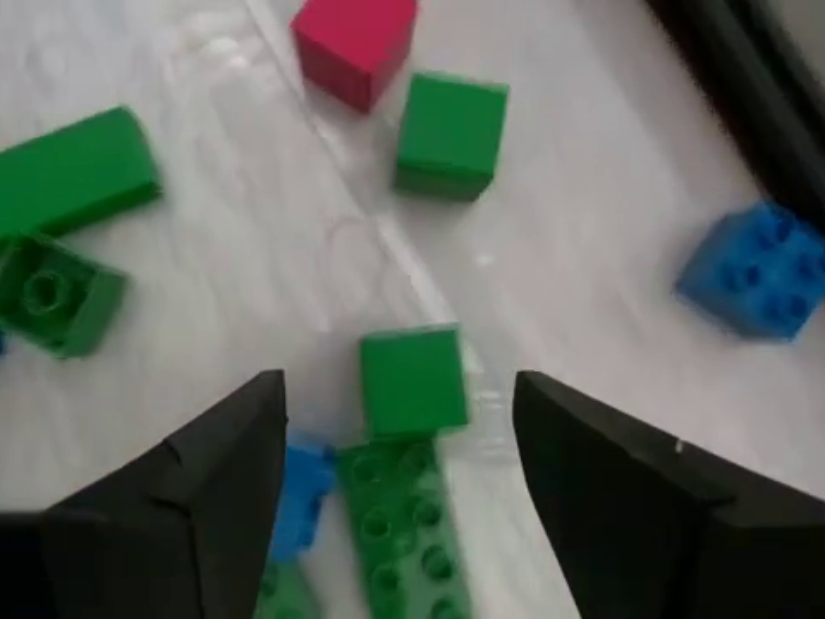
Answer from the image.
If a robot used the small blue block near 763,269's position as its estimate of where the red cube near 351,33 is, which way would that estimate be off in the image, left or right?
right

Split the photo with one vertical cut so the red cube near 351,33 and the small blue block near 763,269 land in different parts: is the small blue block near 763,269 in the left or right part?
right

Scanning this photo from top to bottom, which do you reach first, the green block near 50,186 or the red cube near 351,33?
the red cube

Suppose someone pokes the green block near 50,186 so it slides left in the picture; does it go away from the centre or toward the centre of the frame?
away from the centre

